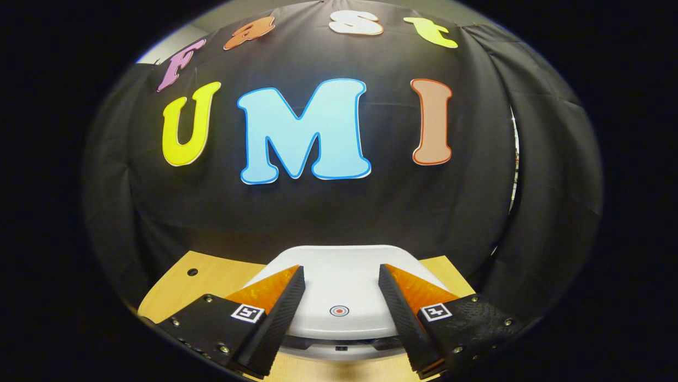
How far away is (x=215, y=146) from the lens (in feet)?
1.31

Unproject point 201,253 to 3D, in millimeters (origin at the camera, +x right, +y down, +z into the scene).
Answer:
(-612, 309, 542)

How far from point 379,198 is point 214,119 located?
1.816 feet

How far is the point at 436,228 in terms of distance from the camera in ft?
1.71

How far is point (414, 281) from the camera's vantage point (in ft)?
0.36

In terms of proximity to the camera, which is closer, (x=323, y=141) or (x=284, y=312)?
(x=284, y=312)

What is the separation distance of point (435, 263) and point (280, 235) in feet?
1.84

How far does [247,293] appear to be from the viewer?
0.09 m

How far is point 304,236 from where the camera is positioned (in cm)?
49.2

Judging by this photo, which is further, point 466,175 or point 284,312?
point 466,175

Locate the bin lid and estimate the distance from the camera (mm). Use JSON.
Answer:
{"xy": [340, 274], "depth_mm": 181}

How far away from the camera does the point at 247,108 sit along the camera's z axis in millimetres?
372

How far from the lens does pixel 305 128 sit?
391mm

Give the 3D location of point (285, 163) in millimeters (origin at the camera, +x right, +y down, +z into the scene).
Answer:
(-133, -77, 417)

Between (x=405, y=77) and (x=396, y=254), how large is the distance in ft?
1.62

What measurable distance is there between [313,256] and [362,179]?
0.896ft

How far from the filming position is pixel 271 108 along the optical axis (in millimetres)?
374

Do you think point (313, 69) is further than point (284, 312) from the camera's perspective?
Yes
